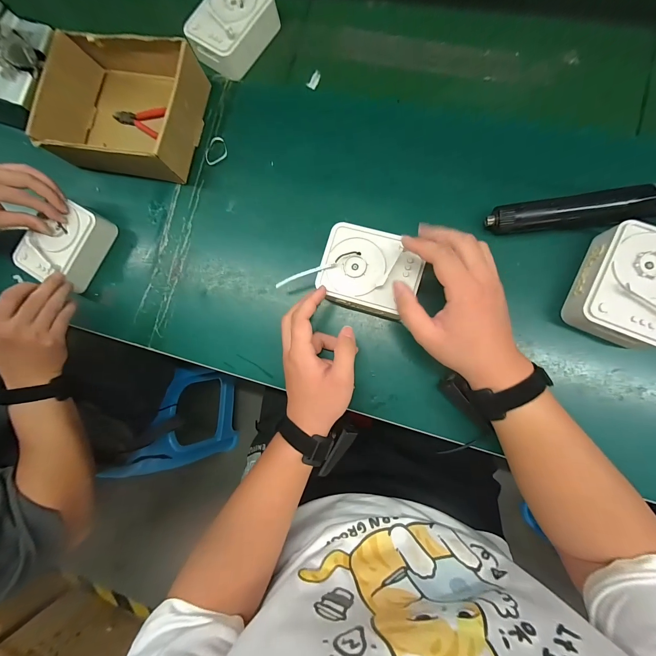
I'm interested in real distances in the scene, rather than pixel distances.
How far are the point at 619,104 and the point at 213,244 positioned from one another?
59.2 centimetres

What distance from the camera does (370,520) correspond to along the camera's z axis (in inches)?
14.72

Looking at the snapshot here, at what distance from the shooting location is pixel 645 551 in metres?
0.275

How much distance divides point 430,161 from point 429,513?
51.2 cm

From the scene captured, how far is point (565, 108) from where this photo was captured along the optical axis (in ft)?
1.352

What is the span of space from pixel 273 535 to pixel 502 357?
32.0cm

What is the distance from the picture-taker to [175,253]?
1.500 feet

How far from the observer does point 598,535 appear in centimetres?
29.0

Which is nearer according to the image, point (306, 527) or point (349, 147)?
point (306, 527)

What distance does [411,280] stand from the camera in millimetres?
366

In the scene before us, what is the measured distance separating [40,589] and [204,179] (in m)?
1.510

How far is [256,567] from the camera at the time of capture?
0.333 metres

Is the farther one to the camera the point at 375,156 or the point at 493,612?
the point at 375,156

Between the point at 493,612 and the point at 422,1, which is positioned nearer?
the point at 493,612

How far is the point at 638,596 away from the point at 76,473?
0.643 m

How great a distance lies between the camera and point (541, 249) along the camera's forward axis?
0.396 m

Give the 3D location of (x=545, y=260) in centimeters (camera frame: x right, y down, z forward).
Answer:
(28.9, -8.9, 39.3)

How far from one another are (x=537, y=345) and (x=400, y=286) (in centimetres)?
20.5

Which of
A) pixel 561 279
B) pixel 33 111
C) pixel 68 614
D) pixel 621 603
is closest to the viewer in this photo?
pixel 621 603

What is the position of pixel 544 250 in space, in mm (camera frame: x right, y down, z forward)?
(288, -103, 394)

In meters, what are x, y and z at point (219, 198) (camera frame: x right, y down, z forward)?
(-0.167, -0.198, 0.455)

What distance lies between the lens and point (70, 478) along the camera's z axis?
0.416 meters

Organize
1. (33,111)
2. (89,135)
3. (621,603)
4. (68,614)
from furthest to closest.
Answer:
(68,614) → (89,135) → (33,111) → (621,603)
